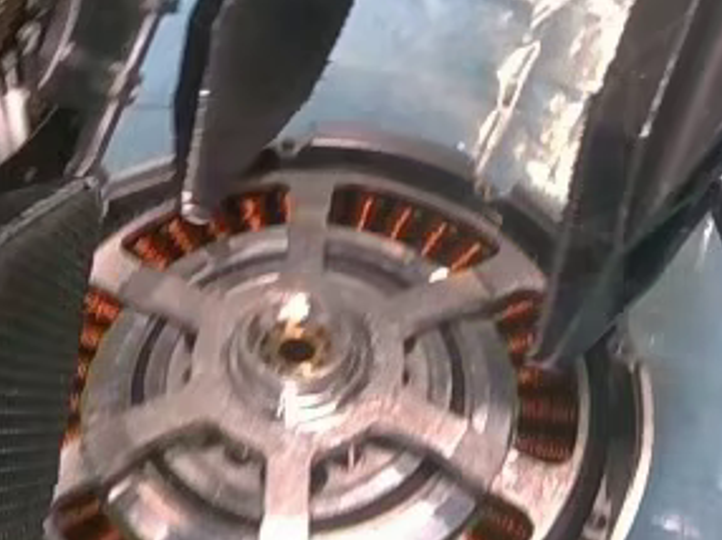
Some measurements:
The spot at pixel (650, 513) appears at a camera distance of 0.160m.
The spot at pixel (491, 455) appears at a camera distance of 0.134m.
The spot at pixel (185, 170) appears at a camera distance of 0.152m.
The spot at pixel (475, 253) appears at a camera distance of 0.156m.
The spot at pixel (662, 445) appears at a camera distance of 0.167m.
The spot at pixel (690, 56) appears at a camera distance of 0.110m.
